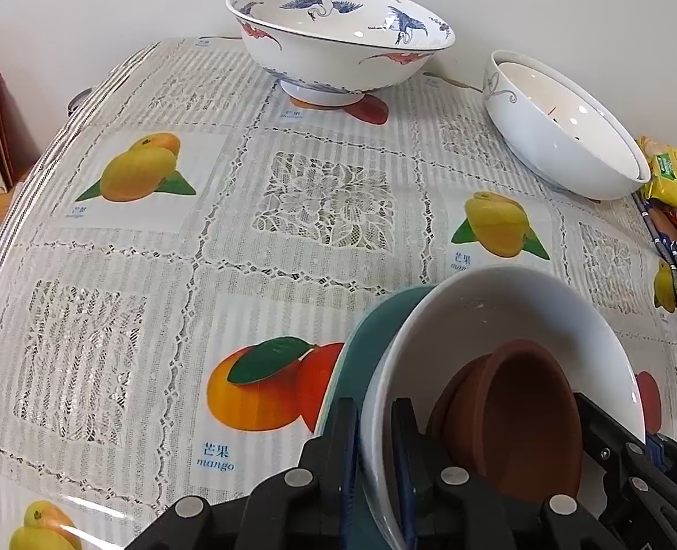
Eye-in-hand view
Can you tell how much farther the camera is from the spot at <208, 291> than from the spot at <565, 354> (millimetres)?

43 mm.

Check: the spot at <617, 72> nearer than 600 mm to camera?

Yes.

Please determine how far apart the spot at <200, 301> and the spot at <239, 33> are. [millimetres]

323 mm.

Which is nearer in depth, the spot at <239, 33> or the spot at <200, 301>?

The spot at <200, 301>.

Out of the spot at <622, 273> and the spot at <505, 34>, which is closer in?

The spot at <622, 273>.

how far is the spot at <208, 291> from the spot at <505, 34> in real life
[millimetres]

396 mm.

